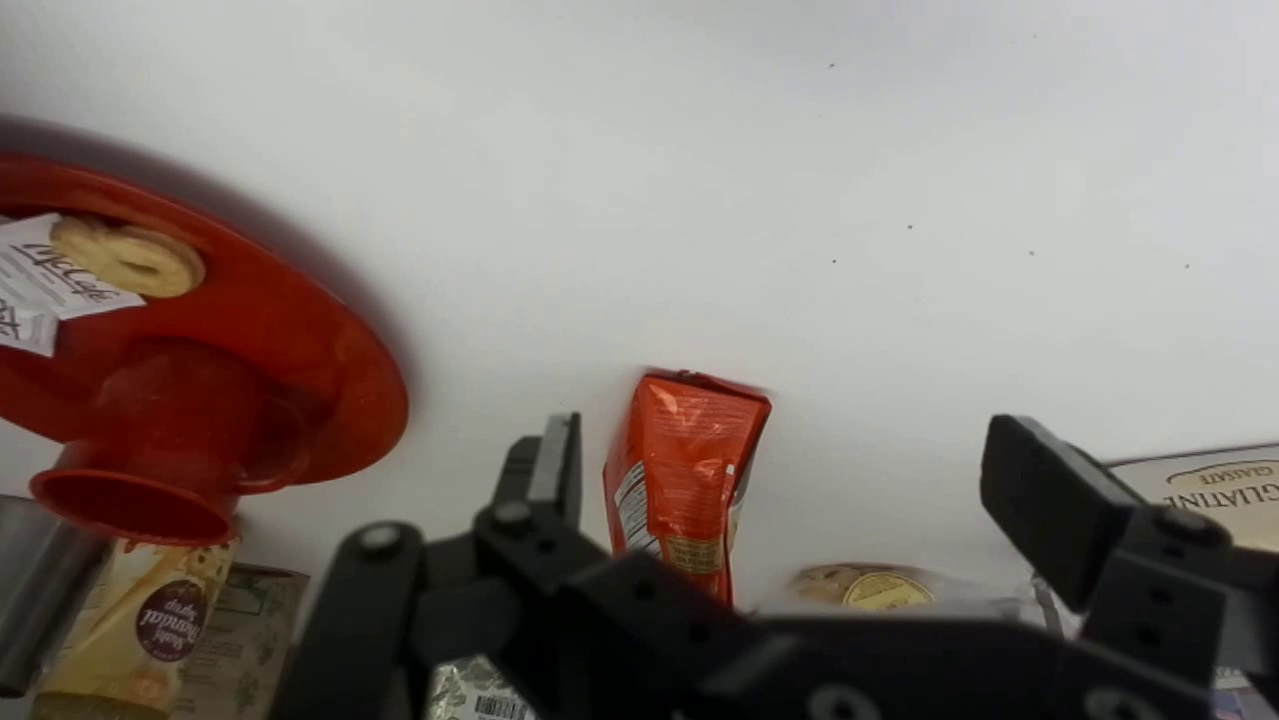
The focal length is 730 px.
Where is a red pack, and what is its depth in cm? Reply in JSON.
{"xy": [681, 453], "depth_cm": 36.0}
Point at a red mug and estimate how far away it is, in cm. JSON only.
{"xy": [193, 438], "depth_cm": 35.3}
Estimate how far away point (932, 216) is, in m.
0.293
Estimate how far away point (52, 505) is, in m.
0.363
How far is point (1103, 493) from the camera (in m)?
0.127
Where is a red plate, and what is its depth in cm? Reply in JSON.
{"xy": [255, 311], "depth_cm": 35.5}
